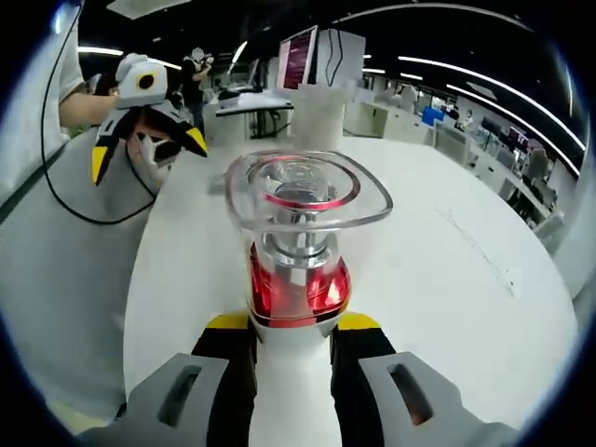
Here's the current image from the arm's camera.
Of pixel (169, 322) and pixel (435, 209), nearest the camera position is pixel (169, 322).
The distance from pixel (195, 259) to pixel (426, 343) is 11.7 inches.
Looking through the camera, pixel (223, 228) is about 10.8 inches away.
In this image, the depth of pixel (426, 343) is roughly 6.0 inches.
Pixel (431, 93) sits 135.7 inches from the camera.
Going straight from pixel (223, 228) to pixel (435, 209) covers 16.6 inches.
